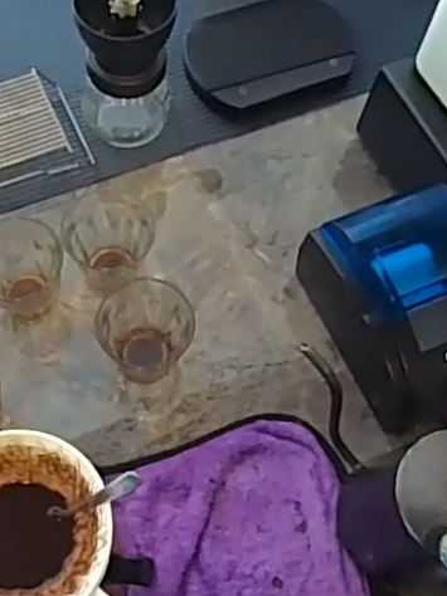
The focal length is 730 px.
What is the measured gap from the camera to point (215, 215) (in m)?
0.725

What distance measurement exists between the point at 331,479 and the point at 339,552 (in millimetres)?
58

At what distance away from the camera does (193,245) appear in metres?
0.704

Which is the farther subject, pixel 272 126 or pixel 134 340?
pixel 272 126

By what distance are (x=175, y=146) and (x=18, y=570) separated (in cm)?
43.2

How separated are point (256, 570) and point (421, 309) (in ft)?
0.820

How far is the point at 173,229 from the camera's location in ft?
2.318

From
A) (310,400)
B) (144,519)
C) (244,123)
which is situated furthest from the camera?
(244,123)

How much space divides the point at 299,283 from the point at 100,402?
0.217 meters

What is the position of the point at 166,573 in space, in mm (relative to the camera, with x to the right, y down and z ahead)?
(-45, 218, 573)

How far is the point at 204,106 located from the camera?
2.480 feet

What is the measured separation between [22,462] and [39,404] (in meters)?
0.194

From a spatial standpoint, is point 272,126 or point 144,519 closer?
point 144,519

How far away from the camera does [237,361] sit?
0.665 m

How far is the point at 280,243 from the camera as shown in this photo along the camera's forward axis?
71.2 cm

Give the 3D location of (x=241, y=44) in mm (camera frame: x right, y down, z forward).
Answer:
(17, -265, 775)

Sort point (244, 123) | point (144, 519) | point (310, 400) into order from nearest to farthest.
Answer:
point (144, 519) < point (310, 400) < point (244, 123)

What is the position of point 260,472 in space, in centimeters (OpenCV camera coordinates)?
(3.0, 14.7, 62.3)

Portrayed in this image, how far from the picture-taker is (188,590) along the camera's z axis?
0.572 meters

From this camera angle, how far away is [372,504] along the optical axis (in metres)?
0.613

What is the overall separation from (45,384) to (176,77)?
35.0 cm

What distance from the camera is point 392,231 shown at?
0.618 meters

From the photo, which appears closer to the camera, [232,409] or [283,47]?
[232,409]
